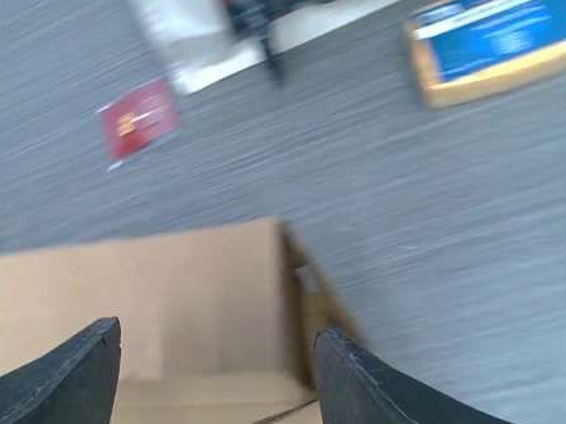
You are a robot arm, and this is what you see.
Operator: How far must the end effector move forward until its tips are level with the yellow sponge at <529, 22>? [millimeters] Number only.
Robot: 258
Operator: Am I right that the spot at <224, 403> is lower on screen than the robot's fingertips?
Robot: yes
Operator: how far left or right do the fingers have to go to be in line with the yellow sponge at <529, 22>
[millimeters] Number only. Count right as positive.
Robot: 203
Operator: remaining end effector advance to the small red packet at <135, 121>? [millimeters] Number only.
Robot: 315
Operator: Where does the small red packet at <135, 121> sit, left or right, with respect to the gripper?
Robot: left
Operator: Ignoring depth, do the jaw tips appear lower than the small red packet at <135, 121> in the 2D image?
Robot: yes
